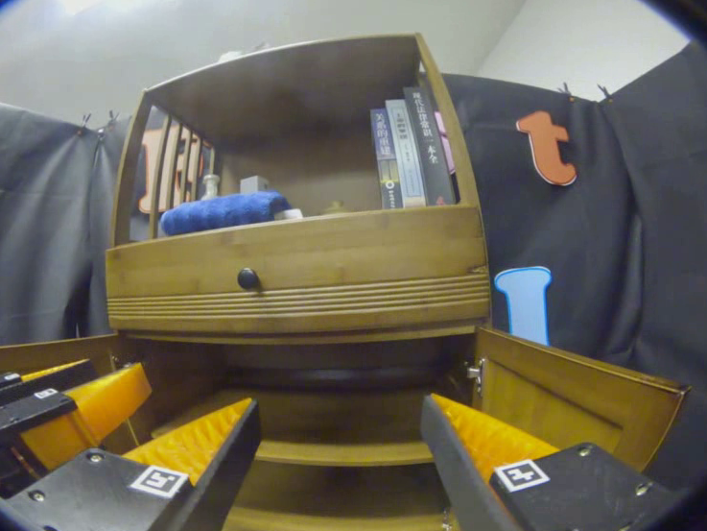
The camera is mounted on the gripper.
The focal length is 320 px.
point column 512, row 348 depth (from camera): 25.3 centimeters.
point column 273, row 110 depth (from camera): 64.3 centimeters.
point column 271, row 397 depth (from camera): 60.5 centimeters.
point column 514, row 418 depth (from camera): 23.8 centimeters.
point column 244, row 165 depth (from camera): 77.2 centimeters.
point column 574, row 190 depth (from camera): 76.9 centimeters.
